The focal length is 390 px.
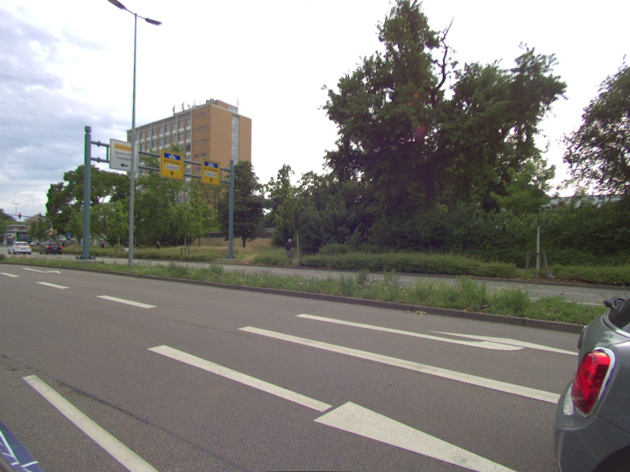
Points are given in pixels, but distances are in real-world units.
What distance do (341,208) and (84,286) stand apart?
30.5 metres

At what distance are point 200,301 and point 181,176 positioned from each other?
19.2 m

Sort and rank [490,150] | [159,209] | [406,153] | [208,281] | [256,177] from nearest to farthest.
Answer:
[208,281], [490,150], [406,153], [256,177], [159,209]

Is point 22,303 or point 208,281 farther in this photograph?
point 208,281

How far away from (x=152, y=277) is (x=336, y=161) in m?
18.8

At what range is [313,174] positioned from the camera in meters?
43.7

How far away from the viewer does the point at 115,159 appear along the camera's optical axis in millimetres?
23192

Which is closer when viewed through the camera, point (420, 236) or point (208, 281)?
point (208, 281)

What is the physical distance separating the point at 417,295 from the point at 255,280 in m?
5.42

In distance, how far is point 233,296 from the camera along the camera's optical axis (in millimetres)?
10343

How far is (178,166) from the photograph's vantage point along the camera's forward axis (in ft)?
87.6

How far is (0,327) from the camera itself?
6849 millimetres

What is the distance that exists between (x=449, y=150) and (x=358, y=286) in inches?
816

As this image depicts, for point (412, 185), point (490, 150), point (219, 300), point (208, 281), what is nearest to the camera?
point (219, 300)

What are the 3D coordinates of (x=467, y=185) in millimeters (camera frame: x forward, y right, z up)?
(30864, 11906, 3888)

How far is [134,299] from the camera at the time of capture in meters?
9.93

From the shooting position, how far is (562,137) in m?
22.3

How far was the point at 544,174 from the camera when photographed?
54.0ft

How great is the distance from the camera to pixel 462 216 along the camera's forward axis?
82.3 ft

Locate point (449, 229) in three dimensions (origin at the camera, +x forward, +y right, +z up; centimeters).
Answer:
(2534, 861, 43)

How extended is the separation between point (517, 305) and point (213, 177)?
25147 mm

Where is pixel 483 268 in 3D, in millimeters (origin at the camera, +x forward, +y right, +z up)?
(17663, 7512, -1425)

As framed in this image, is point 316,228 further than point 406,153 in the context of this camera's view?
Yes
